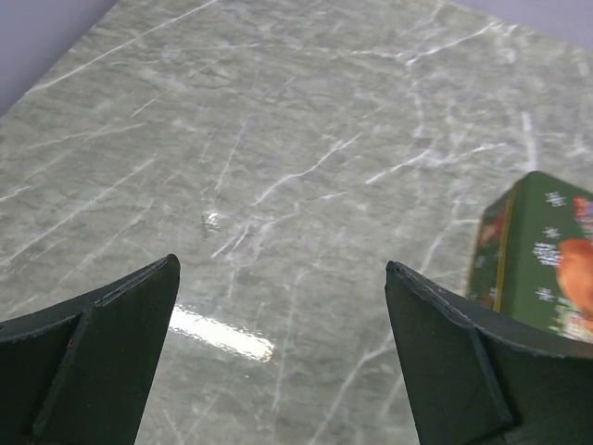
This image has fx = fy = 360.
Find the distance between the spot at (438, 95) and the camera. Round it.
The z-distance from the camera to the spot at (438, 95) is 0.39 m.

Is the spot at (358, 35) nearer the camera than the spot at (465, 403), or is it the reverse?
Comparing the spot at (358, 35) with the spot at (465, 403), the nearer to the camera is the spot at (465, 403).

In terms of depth, which comes first from the camera: the spot at (433, 57) or the spot at (586, 276)?
Between the spot at (433, 57) and the spot at (586, 276), the one more in the foreground is the spot at (586, 276).

Would the spot at (289, 273) be more than 0.5 m from the camera in this shot? Yes or no?
no

Is the camera more than 0.1 m away from the spot at (505, 298)? Yes or no?
yes

Kindly provide the distance between the spot at (438, 95) and the spot at (433, 57). Round it.
The actual distance between the spot at (438, 95) and the spot at (433, 57) is close to 0.06 m.

